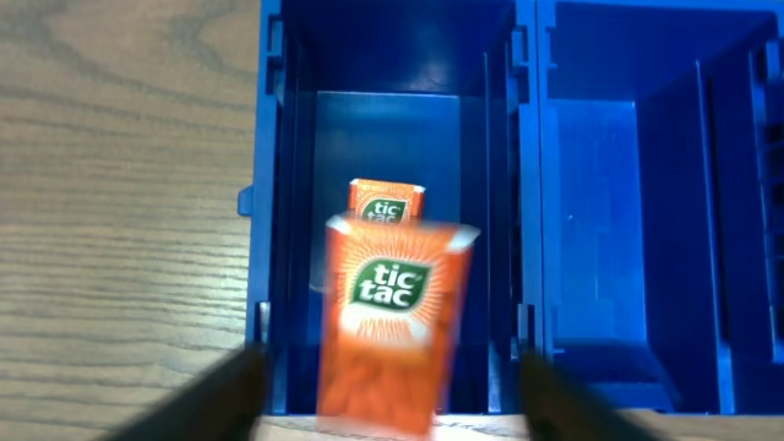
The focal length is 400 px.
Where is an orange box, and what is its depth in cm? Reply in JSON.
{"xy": [385, 202], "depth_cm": 18.6}
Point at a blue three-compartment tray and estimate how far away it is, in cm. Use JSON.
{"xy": [578, 115], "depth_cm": 22.0}
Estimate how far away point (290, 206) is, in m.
0.160
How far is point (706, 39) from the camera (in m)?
0.161
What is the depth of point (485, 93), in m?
0.175
